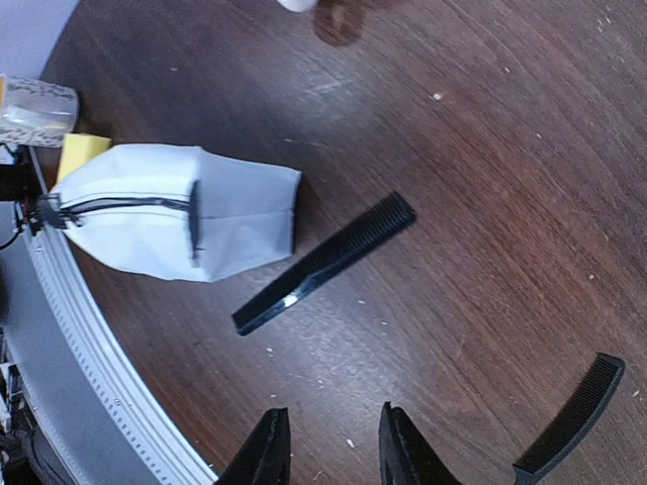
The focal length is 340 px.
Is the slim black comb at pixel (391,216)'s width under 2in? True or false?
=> True
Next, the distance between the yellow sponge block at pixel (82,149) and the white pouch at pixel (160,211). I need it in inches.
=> 9.4in
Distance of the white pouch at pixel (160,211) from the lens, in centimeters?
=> 18.0cm
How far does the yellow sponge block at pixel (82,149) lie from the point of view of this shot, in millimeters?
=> 309mm
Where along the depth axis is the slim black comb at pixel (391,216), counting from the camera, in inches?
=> 8.9in
